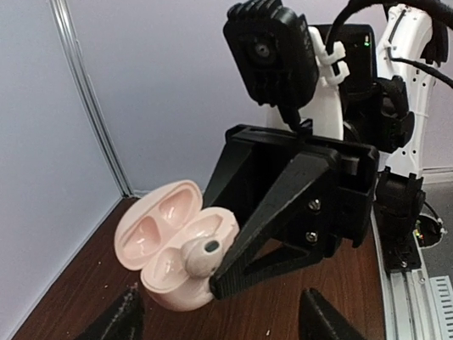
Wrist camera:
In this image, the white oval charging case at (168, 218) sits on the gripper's left.
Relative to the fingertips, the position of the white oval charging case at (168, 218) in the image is higher.
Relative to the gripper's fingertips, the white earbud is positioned 7mm to the left, 12mm up and 15mm forward.
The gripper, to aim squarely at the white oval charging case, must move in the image up.
